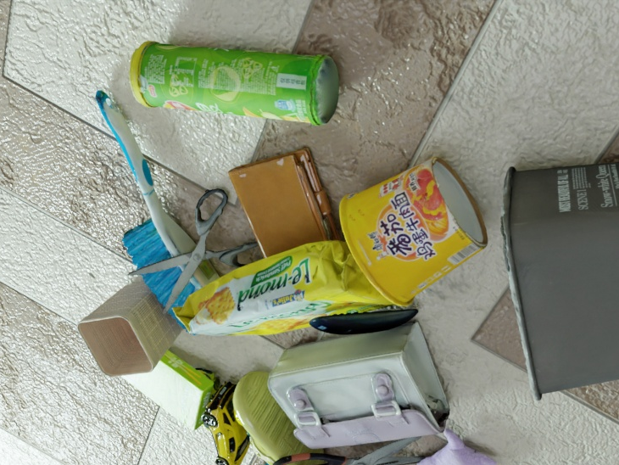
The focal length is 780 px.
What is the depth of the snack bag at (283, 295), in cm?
91.5
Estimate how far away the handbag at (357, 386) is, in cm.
100.0
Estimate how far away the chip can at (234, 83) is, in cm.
83.0
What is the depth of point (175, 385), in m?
1.112
